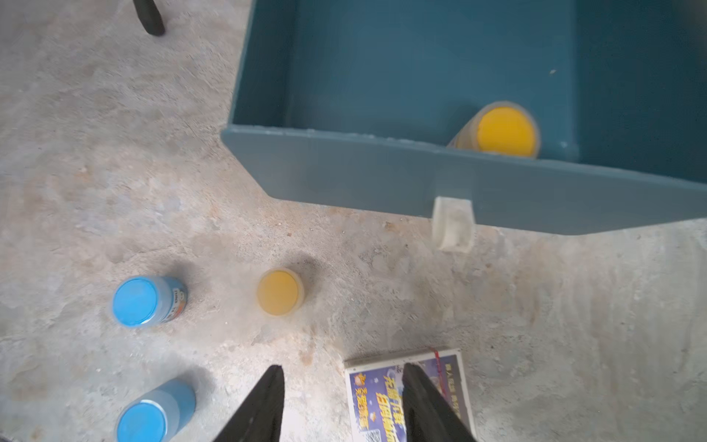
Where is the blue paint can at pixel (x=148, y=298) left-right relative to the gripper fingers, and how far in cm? 13.4 centimeters to the left
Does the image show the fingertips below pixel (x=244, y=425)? no
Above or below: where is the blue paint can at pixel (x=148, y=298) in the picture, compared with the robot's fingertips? above
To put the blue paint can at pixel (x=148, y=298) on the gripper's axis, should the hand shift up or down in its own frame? down
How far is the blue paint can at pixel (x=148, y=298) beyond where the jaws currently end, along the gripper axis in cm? approx. 6.9 centimeters
